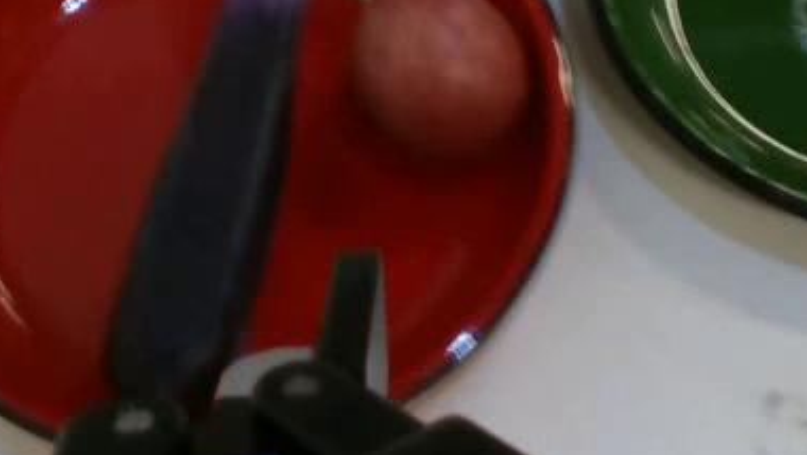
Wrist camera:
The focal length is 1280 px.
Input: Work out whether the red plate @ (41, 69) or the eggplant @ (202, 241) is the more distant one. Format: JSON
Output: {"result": "red plate"}
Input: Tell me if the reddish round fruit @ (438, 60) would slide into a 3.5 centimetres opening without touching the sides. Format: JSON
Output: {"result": false}
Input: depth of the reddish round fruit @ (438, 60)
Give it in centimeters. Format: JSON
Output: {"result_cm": 43.1}
